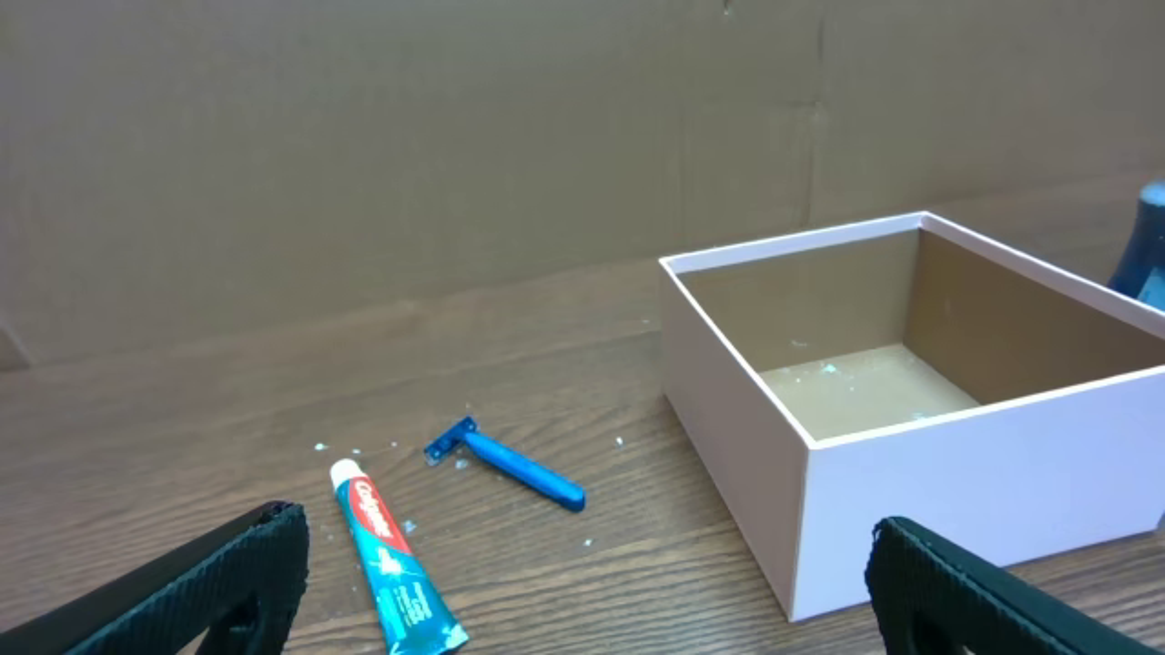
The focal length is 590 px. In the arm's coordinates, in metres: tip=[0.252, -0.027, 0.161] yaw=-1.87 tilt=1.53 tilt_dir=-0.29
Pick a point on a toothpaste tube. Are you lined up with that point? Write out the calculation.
Toothpaste tube: at (423, 628)
Where the gripper would land if lowered vertically: below the picture
Gap right in the picture ≈ -0.089 m
Gap up in the picture ≈ 0.100 m
Picture right, in the arm's axes = (cos(yaw), sin(yaw)) = (cos(-1.87), sin(-1.87)) = (-0.295, -0.956)
Picture up, in the arm's axes = (-sin(yaw), cos(yaw)) = (0.956, -0.295)
Move = gap right × picture right + gap up × picture up = -0.089 × (-0.295, -0.956) + 0.100 × (0.956, -0.295) = (0.122, 0.056) m
Target = tip + move = (0.252, -0.027) + (0.122, 0.056) = (0.374, 0.029) m
Distance to move = √(0.122² + 0.056²) = 0.134 m
Lined up (within 0.02 m)? 0.134 ≥ 0.02, so no
